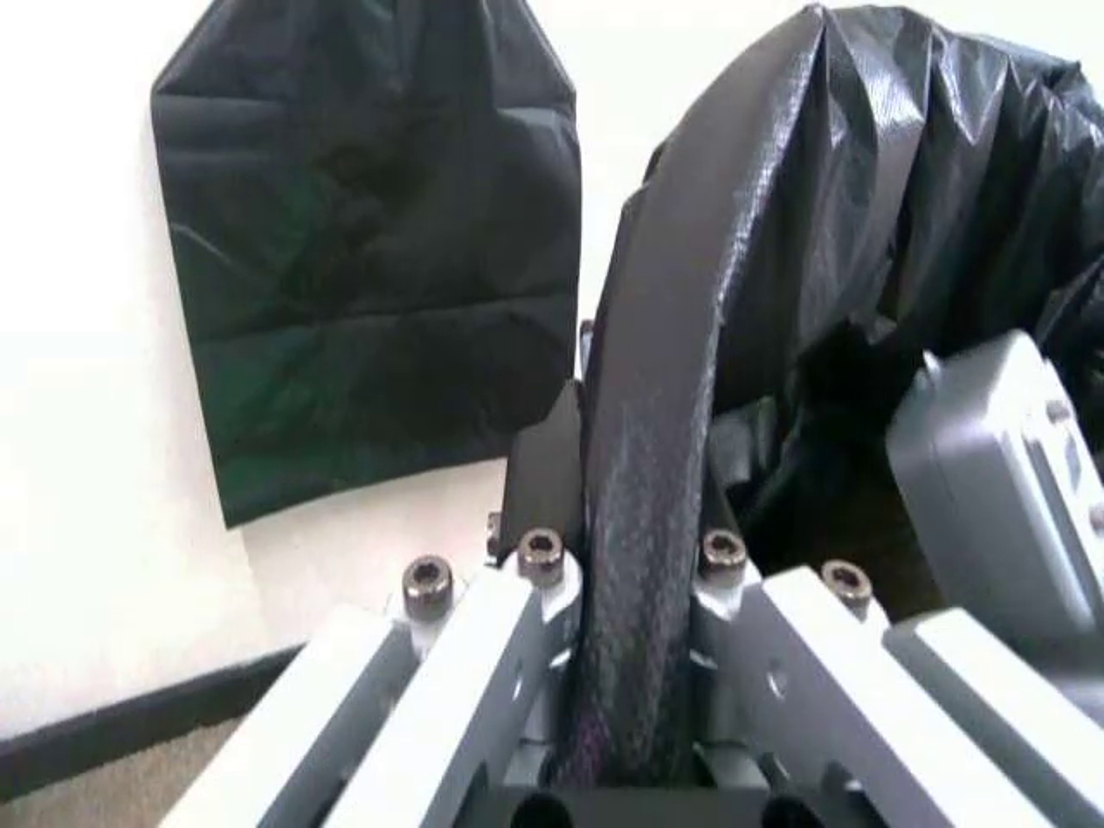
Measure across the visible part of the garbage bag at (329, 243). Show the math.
Real size ~ 30.3 cm
Opposite edges: (178, 270), (579, 200)
Apparent size = sqrt((579 - 178)**2 + (270 - 200)**2) = 407 px
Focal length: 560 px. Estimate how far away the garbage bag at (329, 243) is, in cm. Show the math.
Distance = focal length * real size / apparent size = 560 * 30.3 / 407 = 41.7 cm
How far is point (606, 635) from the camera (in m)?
0.085
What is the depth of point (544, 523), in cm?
9.6
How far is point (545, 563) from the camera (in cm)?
8.5
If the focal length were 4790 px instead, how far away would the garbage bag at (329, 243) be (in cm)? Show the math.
Distance = focal length * real size / apparent size = 4790 * 30.3 / 407 = 356.6 cm
